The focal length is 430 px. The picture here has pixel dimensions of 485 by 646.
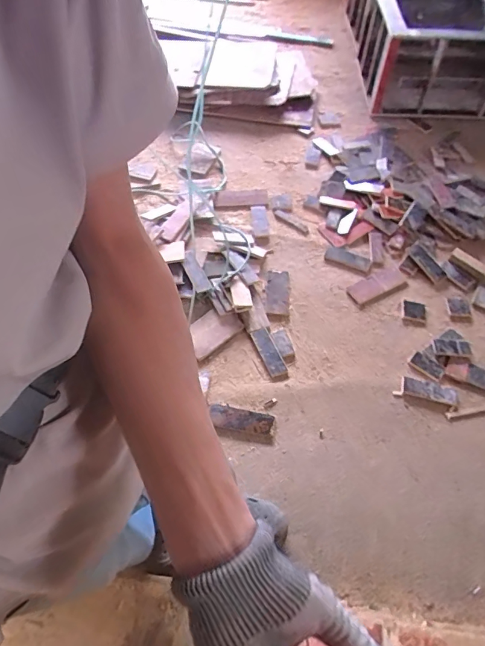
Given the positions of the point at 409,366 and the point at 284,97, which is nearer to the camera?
the point at 409,366

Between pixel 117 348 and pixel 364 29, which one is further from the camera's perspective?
pixel 364 29

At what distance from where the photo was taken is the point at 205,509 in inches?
11.29

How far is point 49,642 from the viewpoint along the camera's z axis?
1.813 feet

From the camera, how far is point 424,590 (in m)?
1.12

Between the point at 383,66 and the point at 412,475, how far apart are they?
1.60 meters

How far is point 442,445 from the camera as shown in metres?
1.35

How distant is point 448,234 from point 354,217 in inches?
14.60

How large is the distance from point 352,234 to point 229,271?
1.773 ft

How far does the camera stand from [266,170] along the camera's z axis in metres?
1.95

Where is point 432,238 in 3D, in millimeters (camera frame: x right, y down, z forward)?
(766, -342, 1717)

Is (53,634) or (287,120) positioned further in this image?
(287,120)

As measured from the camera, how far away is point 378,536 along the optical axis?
1.21 metres

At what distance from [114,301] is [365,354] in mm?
1316

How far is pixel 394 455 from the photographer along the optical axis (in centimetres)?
133.7

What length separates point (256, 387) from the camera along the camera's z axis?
57.49 inches

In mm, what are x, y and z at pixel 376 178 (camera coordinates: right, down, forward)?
(575, -622, 1822)

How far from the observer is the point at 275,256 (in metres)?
1.76

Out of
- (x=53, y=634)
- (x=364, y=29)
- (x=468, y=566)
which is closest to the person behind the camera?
(x=53, y=634)

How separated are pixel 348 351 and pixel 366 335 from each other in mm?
98

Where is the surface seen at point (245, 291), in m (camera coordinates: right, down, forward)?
(0.010, -0.121, 1.621)

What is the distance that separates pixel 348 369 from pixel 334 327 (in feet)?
0.57

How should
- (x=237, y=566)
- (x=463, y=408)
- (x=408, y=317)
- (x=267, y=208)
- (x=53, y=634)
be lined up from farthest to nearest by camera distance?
1. (x=267, y=208)
2. (x=408, y=317)
3. (x=463, y=408)
4. (x=53, y=634)
5. (x=237, y=566)
